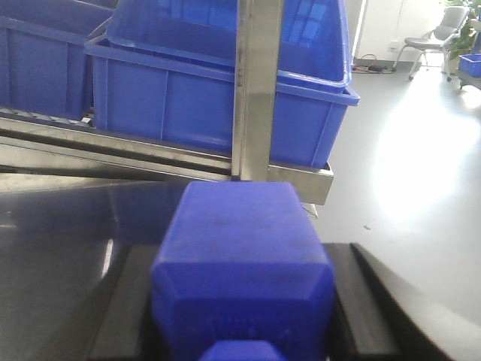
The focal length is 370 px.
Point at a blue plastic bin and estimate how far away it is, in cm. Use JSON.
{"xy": [46, 68], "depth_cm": 68.1}
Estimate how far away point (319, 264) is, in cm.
8.2
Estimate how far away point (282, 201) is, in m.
0.12
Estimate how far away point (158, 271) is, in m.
0.08
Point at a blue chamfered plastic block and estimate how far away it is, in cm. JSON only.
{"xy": [243, 271], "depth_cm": 8.0}
